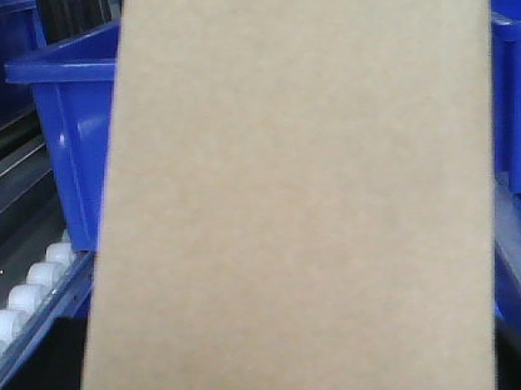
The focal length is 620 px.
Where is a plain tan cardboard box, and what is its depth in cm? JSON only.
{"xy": [297, 195], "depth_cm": 7.9}
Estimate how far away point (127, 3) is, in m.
0.086
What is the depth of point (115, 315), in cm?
8.1
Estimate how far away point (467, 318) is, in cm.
7.9
